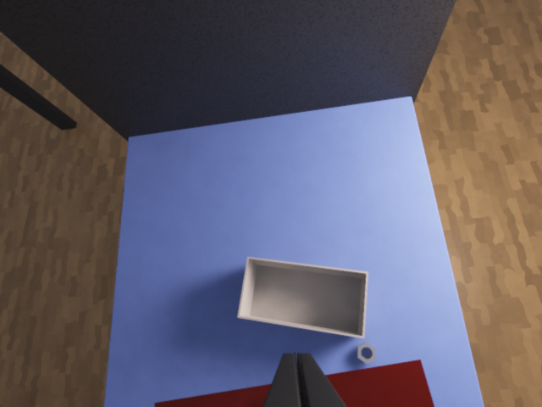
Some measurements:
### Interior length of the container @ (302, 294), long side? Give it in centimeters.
17 cm

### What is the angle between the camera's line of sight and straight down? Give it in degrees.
21 degrees

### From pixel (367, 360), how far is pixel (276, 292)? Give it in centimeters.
17 cm

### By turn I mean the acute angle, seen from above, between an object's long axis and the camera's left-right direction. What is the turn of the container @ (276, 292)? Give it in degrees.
8 degrees

